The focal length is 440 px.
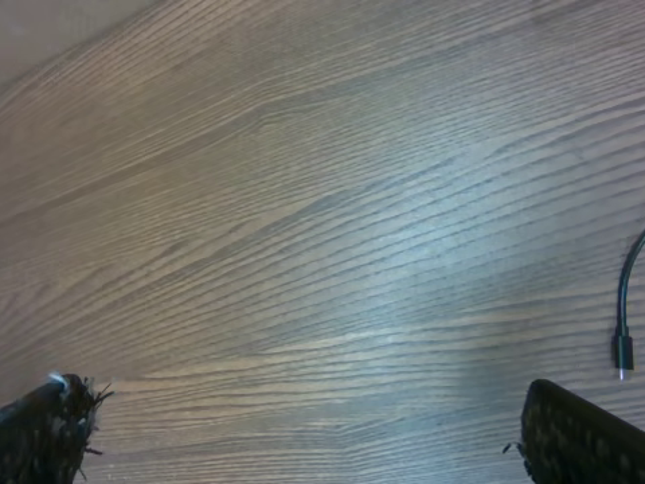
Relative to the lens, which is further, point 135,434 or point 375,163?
point 135,434

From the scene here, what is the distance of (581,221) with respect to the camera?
1.047 ft

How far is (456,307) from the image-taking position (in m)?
0.34

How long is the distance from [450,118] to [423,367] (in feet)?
0.66

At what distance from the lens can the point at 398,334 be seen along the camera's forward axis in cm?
35.7

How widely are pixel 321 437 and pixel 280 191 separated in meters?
0.22

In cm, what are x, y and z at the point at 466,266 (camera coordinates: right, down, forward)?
(11.3, 1.9, 34.3)

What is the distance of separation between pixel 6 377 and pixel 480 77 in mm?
591

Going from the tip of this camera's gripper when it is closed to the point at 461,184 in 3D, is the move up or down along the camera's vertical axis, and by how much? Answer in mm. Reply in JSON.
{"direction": "up", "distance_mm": 80}

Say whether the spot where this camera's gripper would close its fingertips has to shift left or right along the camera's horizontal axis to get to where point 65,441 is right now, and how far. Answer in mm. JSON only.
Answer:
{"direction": "left", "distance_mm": 46}

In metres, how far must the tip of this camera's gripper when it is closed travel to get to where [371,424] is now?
0.29

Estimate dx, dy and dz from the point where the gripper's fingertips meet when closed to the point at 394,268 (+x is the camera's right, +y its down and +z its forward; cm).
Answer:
(6.1, -1.3, 26.6)

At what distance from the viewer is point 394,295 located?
35.9 cm

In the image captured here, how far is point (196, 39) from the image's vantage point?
0.43m

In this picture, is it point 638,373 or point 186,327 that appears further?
point 186,327

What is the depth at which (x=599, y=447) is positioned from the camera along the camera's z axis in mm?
71

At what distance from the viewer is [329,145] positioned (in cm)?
38.3

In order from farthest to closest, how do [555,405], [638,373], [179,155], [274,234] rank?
[179,155], [274,234], [638,373], [555,405]

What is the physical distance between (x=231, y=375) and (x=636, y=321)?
325 mm

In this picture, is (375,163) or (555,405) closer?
(555,405)

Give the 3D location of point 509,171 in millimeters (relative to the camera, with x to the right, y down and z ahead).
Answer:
(143, -54, 336)

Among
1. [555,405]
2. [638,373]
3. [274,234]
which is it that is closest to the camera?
[555,405]

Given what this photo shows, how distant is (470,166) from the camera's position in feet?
1.13

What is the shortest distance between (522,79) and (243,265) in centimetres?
27.8

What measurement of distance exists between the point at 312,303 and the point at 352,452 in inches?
5.05

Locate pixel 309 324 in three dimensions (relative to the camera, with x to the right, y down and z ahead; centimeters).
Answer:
(-1.1, 7.2, 38.1)

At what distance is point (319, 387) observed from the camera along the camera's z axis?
1.234 feet
